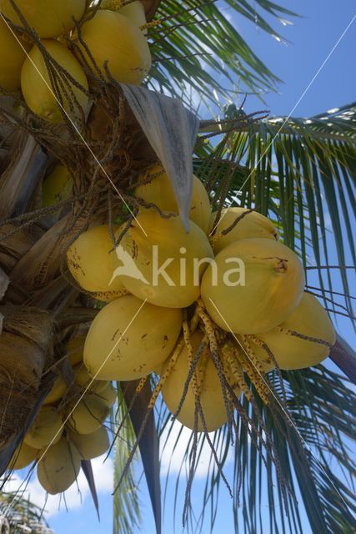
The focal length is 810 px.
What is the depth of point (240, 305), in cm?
134.9
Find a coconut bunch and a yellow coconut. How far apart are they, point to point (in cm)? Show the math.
Coconut bunch: pixel (197, 302), depth ≈ 146.4 cm
Yellow coconut: pixel (253, 285), depth ≈ 134.3 cm
Gap across the image ≈ 9.5 cm
Depth gap = 146.4 − 134.3 = 12.1 cm
Total distance = √(gap across the image² + depth gap²) = √(9.5² + 12.1²) = 15.4 cm
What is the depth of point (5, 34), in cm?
159.7
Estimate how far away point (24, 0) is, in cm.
153.2
